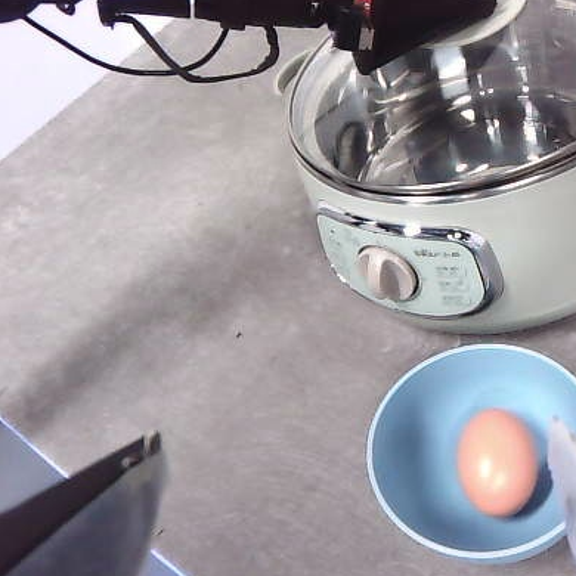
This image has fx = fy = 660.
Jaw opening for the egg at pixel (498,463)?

4 cm

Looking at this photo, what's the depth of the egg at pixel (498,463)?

35 cm

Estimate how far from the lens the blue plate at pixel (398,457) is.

37 cm

